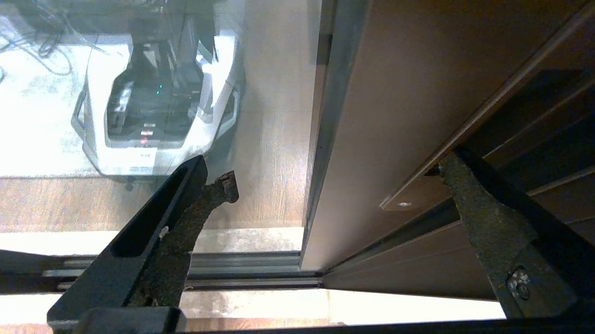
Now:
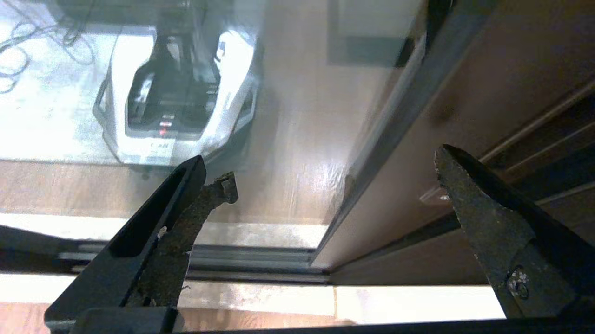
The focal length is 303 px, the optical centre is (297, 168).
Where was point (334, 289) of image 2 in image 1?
[328, 292]
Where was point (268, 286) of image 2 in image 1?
[261, 292]
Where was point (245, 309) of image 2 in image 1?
[238, 316]
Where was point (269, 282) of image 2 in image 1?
[261, 287]
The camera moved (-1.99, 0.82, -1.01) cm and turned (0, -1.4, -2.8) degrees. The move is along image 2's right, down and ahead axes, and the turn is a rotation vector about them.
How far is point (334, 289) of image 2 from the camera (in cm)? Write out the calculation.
Same point in image 1: (328, 292)
Lens distortion: small
With the camera's turn undone = (328, 292) rotated by (0, 1.4, 2.8) degrees = (329, 294)
Disparity in x = 329 − 334 = -5 px, too small to triangulate
Depth by eye ≈ 104.1 cm
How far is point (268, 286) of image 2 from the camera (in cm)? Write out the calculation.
Same point in image 1: (261, 292)
Lens distortion: small
With the camera's turn undone = (261, 292) rotated by (0, 1.4, 2.8) degrees = (262, 290)
Disparity in x = 262 − 268 = -6 px, too small to triangulate
Depth by eye ≈ 105.8 cm
